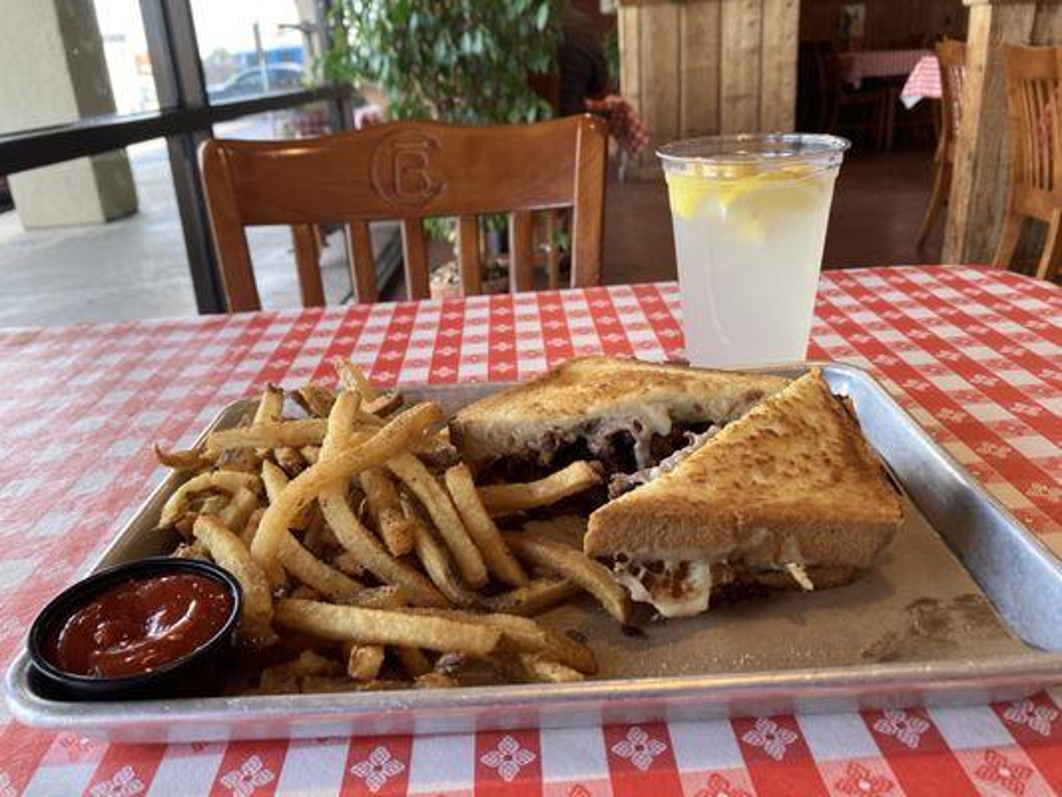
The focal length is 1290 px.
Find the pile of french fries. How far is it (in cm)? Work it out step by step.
Position in the image: (383, 544)
Opposite edges: (156, 453), (626, 620)
Apparent size = sqrt((626 - 156)^2 + (620 - 453)^2) = 499 px
Actual size ≈ 18.3 cm
Distance from the camera = focal length * actual size / apparent size = 1290 * 18.3 / 499 = 47.3 cm
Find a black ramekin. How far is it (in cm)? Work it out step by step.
Position in the image: (154, 680)
Opposite edges: (30, 656), (238, 622)
Apparent size = sqrt((238 - 30)^2 + (656 - 622)^2) = 211 px
Actual size ≈ 6.6 cm
Distance from the camera = focal length * actual size / apparent size = 1290 * 6.6 / 211 = 40.4 cm
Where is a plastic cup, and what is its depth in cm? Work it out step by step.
Position in the image: (750, 242)
Opposite edges: (740, 363), (760, 134)
Apparent size = sqrt((760 - 740)^2 + (363 - 134)^2) = 230 px
Actual size ≈ 11.5 cm
Distance from the camera = focal length * actual size / apparent size = 1290 * 11.5 / 230 = 64.5 cm
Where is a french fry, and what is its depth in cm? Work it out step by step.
Position in the image: (385, 626)
Opposite edges: (273, 612), (497, 642)
Apparent size = sqrt((497 - 273)^2 + (642 - 612)^2) = 226 px
Actual size ≈ 7.4 cm
Distance from the camera = focal length * actual size / apparent size = 1290 * 7.4 / 226 = 42.2 cm
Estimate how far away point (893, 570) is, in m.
0.47
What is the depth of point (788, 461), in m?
0.49
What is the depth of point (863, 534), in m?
0.46
